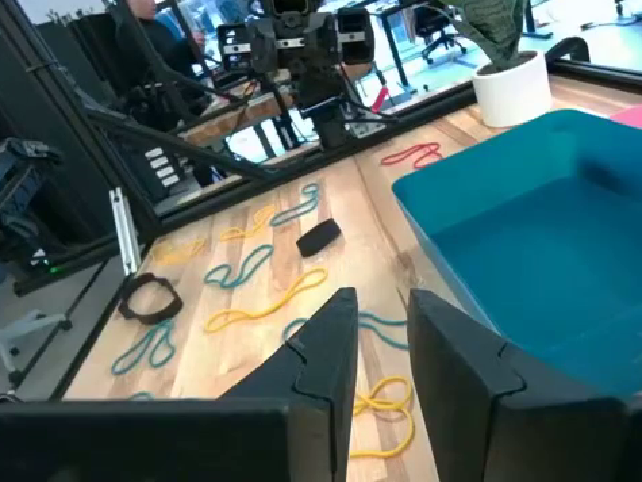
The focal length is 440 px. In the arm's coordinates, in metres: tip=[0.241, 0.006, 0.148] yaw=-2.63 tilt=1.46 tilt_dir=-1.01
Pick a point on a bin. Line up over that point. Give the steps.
Bin: at (594, 252)
Spot straight below the gripper: below the picture
Offset right in the picture: about 0.122 m
Offset up in the picture: about 0.205 m
Picture right, in the arm's axes = (cos(yaw), sin(yaw)) = (cos(-2.63), sin(-2.63)) = (-0.872, -0.490)
Picture up, in the arm's axes = (-sin(yaw), cos(yaw)) = (0.490, -0.872)
Move = offset right * picture right + offset up * picture up = 0.122 * (-0.872, -0.490) + 0.205 * (0.490, -0.872) = (-0.006, -0.239) m
Target = tip + move = (0.241, 0.006) + (-0.006, -0.239) = (0.235, -0.233) m
Length of the move = sqrt((-0.006)^2 + (-0.239)^2) = 0.239 m
Lined up to begin with (within 0.02 m)? 0.239 >= 0.02, so no
